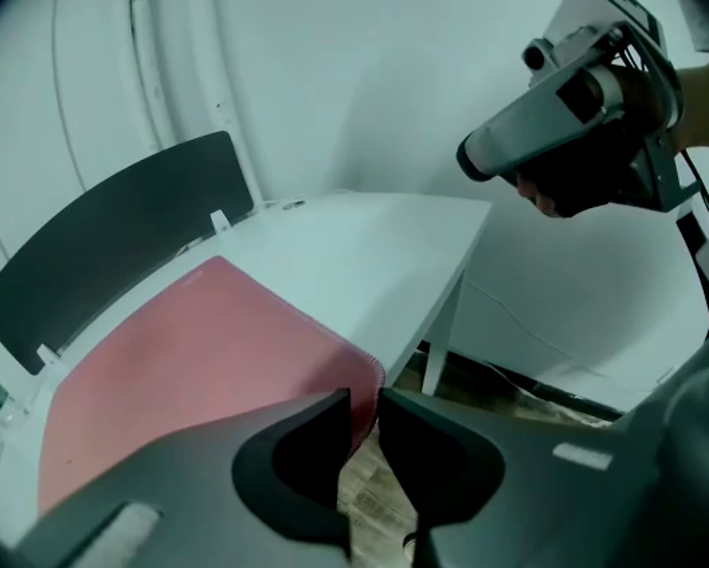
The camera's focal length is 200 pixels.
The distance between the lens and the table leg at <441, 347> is 0.538 meters.
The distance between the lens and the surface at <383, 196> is 0.457 meters.
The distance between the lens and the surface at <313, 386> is 0.129 meters.
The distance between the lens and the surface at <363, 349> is 0.140 meters.
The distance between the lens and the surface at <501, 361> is 0.573 meters.
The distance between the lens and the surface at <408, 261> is 0.222 meters.
